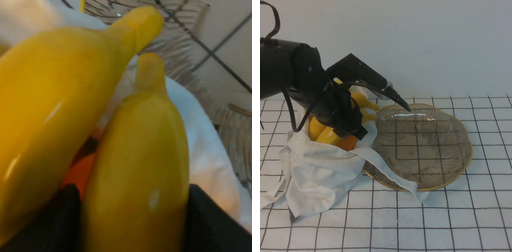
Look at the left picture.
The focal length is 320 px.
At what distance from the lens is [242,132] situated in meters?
0.209

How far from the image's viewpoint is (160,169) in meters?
0.093

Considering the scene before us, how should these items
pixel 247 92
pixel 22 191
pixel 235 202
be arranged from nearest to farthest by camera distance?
pixel 22 191 → pixel 235 202 → pixel 247 92

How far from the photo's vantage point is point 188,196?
0.339 feet

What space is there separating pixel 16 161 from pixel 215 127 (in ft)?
0.522

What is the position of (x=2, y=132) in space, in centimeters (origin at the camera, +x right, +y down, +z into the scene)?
(-3.1, 0.2, 7.9)

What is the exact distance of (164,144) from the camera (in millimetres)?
95

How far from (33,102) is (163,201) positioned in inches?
1.82

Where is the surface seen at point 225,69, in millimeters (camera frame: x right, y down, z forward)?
(68, -38, 216)

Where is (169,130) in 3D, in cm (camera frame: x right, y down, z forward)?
(1.3, 0.2, 9.7)

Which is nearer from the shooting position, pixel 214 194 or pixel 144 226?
pixel 144 226

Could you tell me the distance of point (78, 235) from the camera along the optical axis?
9.9 cm

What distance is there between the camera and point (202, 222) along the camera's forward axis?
0.089m

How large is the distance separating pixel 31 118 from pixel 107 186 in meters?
0.029

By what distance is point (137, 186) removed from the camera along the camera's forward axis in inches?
3.54

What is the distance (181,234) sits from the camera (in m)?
0.099

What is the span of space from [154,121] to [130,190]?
0.022 metres

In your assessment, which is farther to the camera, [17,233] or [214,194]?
[214,194]

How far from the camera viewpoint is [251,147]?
0.677 ft

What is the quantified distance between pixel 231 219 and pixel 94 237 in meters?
0.039

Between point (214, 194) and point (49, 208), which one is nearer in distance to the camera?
point (49, 208)

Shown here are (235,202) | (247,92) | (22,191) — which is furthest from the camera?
(247,92)
